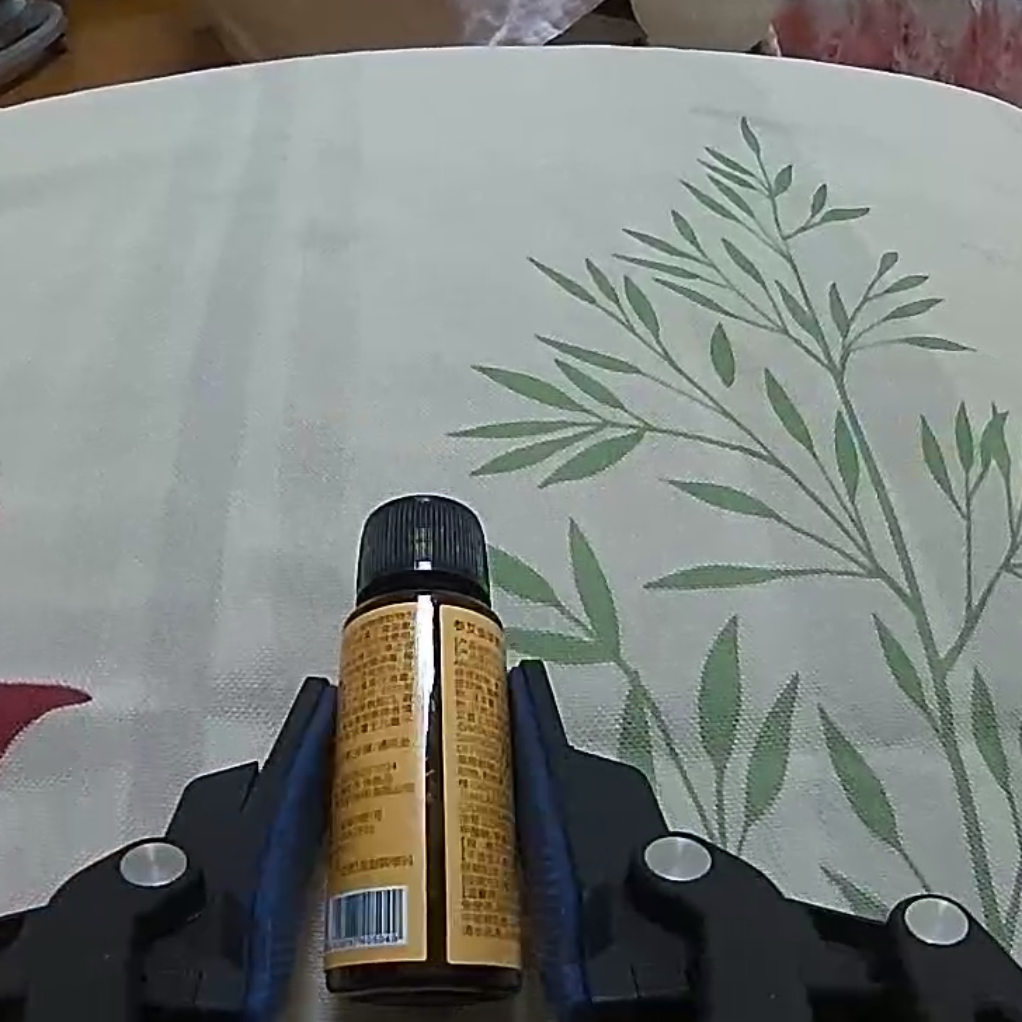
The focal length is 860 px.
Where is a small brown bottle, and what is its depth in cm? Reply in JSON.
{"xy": [420, 792], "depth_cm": 9.3}
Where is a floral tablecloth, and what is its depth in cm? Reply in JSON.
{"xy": [127, 329], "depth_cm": 19.1}
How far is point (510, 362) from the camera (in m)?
0.18
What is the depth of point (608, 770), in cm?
9.1
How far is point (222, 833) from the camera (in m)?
0.08
